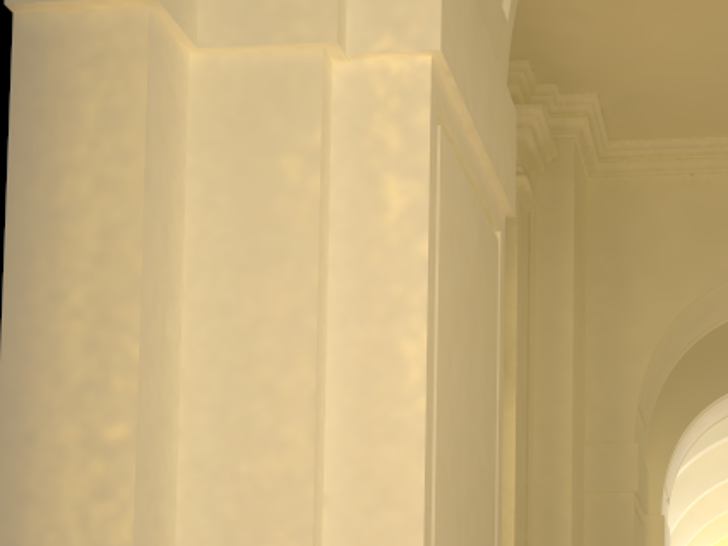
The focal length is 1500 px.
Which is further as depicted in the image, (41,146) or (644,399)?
(644,399)

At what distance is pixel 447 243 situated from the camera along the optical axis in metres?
4.80

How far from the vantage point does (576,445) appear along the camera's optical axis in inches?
476

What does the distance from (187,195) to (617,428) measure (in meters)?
8.67

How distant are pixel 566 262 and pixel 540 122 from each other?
3.83ft

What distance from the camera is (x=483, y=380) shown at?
5358 mm

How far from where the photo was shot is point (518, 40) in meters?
11.6

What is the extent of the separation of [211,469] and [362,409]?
1.52 ft

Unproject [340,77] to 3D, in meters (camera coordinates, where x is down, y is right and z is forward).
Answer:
(-0.56, -0.06, 4.73)

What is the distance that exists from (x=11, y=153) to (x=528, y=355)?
7818 millimetres

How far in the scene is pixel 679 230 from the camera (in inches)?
517

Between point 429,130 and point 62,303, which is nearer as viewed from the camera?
point 62,303

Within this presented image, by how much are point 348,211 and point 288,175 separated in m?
0.20

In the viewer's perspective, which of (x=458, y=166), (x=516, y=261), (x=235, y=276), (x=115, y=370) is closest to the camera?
(x=115, y=370)

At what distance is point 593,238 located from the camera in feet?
43.6

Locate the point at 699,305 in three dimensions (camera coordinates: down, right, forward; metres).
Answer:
(0.25, 2.93, 13.19)

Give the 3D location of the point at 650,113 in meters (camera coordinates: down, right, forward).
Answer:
(-1.30, 2.35, 12.69)

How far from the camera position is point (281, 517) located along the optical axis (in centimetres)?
428

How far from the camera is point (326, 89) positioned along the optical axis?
15.3 ft

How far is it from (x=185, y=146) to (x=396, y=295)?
0.75 m

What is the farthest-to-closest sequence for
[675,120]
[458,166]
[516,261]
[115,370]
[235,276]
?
1. [675,120]
2. [516,261]
3. [458,166]
4. [235,276]
5. [115,370]

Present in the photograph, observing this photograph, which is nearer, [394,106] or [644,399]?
[394,106]

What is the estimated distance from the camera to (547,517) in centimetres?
1168
